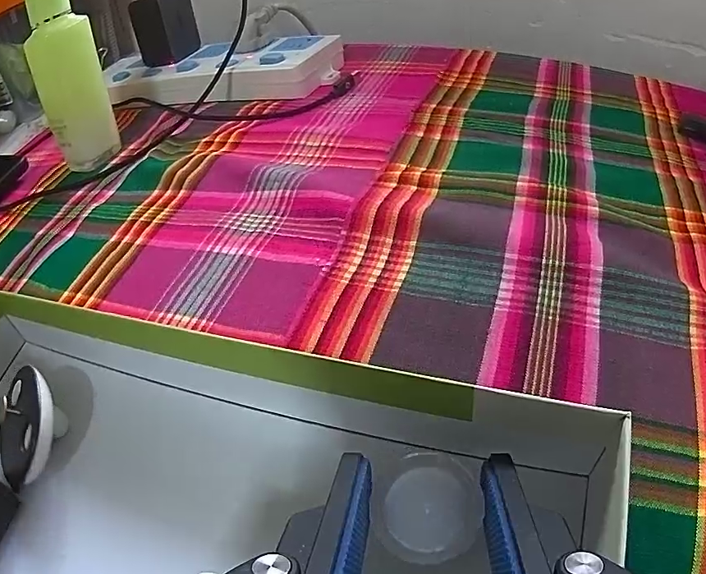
Question: How much distance lies between point (520, 472) and point (158, 165), point to point? [inches] Roughly is fine. Just the number.
Answer: 11

Question: How much distance lies between point (418, 145) and point (355, 212), point to point? [inches] Roughly is fine. Just the number.
Answer: 3

Question: How much distance lies between point (404, 358) and point (324, 113), point to point? [inches] Roughly is fine. Just the number.
Answer: 8

Question: Tell me how much more distant point (418, 145) is than point (404, 358). [inches] Roughly is fine. Just the number.
Answer: 4

Question: Is point (520, 472) farther from the camera than point (158, 165), or is it the other way around?
Answer: point (158, 165)

